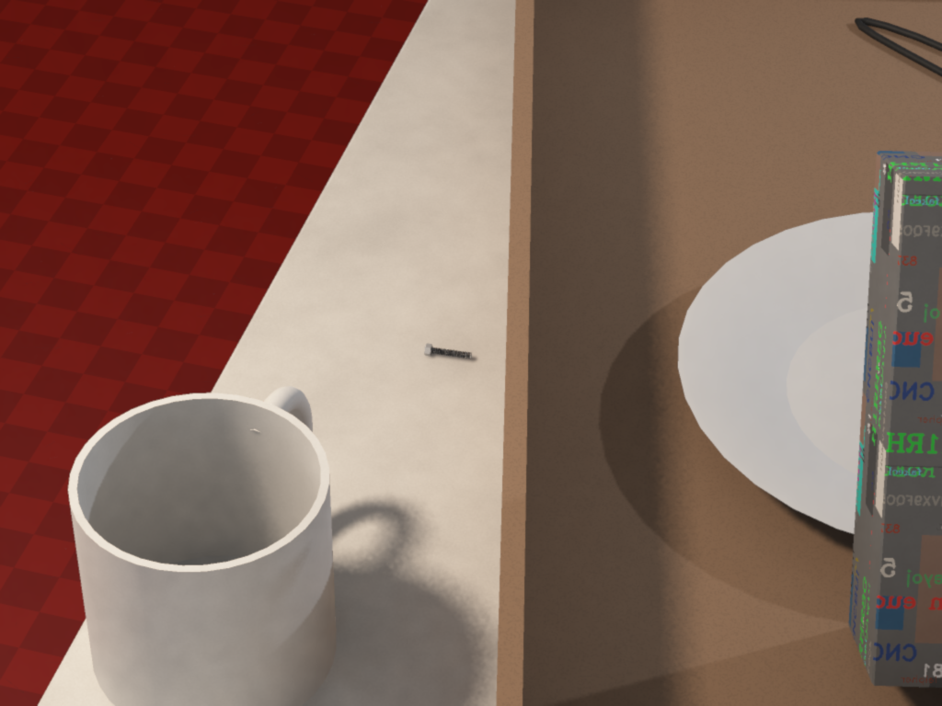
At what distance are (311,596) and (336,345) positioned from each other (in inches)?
8.01

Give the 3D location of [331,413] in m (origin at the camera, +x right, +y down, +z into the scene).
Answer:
(-0.058, 0.025, 0.980)

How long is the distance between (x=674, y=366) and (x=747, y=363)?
32mm

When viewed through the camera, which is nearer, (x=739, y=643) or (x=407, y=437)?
(x=739, y=643)

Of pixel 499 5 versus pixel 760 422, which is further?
pixel 499 5

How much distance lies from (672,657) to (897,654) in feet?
0.295

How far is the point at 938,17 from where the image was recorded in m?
1.213

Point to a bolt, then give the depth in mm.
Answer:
(445, 352), 1006 mm

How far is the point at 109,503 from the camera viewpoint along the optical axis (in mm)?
863

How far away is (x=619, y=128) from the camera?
1134 millimetres

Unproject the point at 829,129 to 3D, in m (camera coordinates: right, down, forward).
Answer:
(0.172, -0.108, 1.135)

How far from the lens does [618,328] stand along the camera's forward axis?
1.019m

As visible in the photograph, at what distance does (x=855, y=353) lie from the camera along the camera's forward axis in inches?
39.43

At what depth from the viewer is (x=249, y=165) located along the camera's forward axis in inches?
90.32

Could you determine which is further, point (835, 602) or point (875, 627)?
point (835, 602)

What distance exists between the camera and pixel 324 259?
1059mm

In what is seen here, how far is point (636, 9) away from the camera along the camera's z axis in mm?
1215

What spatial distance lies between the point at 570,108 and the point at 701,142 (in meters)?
0.067
